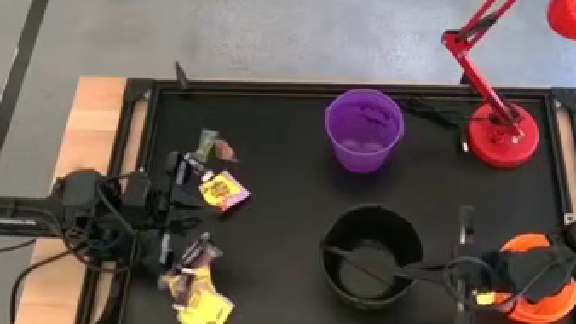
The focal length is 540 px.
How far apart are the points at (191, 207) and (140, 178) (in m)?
0.089
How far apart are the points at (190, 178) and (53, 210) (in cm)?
21.6
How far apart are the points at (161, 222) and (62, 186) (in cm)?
14.9
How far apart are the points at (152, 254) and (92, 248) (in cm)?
19.3
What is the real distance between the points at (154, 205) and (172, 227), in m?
0.046
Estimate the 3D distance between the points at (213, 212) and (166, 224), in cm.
7.2
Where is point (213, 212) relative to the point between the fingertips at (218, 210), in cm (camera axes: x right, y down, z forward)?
-0.7, 0.2, -0.6
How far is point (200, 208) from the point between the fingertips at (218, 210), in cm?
3.1
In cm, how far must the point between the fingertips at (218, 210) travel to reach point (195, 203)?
3.8
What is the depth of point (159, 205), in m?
0.849
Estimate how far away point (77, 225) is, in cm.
83.0
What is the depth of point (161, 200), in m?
0.854
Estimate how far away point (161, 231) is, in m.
0.836
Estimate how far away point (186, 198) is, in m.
0.839
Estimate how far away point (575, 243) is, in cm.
70.1
